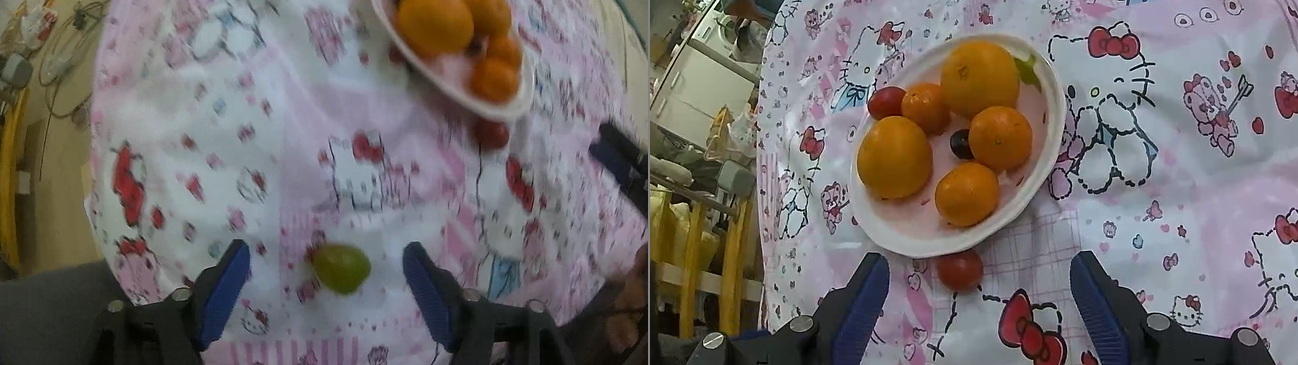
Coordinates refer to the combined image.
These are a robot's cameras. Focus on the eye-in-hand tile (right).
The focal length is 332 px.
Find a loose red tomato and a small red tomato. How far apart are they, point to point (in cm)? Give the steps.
Loose red tomato: at (959, 270), depth ≈ 20.5 cm
Small red tomato: at (886, 102), depth ≈ 28.4 cm
Difference in the image plane ≈ 14.4 cm
Depth difference = 28.4 − 20.5 = 7.9 cm
Distance = √(difference in the image plane² + depth difference²) = √(14.4² + 7.9²) = 16.4 cm
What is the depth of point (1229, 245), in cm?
14.0
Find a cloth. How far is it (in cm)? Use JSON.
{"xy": [1234, 138], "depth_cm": 15.5}
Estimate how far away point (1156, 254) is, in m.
0.160
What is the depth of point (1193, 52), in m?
0.177
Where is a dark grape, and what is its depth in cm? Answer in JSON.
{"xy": [960, 142], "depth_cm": 25.0}
